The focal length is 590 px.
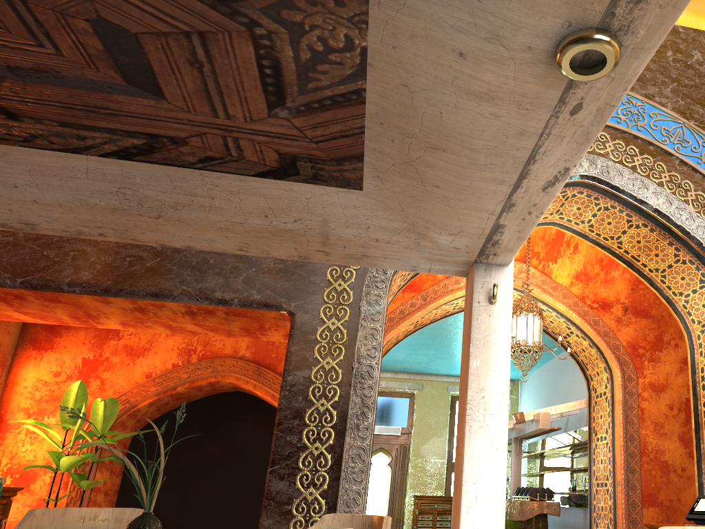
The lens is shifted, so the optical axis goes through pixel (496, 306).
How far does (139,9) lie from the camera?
5.41ft

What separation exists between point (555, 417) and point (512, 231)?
8.82 m

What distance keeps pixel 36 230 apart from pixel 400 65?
224 cm

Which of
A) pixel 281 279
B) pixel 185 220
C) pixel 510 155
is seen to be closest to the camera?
pixel 510 155

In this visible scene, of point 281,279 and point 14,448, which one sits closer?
point 281,279

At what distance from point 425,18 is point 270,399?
699 cm

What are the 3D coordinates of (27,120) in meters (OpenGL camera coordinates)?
(-1.74, 0.69, -2.17)

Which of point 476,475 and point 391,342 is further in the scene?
point 391,342

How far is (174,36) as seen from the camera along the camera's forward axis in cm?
175

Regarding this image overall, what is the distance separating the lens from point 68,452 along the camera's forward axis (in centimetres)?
661

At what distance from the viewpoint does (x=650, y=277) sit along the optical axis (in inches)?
273

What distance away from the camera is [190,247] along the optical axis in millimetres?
3023

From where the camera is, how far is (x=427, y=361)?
572 inches

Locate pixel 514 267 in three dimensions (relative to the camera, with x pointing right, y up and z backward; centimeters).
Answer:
(30, 59, -885)

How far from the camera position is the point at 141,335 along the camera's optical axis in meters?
7.60

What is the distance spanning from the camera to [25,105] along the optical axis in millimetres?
2087

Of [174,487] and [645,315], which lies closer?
[174,487]

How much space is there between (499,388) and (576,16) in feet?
6.08

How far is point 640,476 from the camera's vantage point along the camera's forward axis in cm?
851

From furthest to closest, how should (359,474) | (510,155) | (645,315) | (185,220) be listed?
(645,315), (359,474), (185,220), (510,155)

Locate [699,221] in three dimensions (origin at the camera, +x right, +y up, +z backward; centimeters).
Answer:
(210, 87, -602)

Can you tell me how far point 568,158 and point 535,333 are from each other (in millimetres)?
5556

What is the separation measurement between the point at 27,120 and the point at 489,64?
5.83 ft
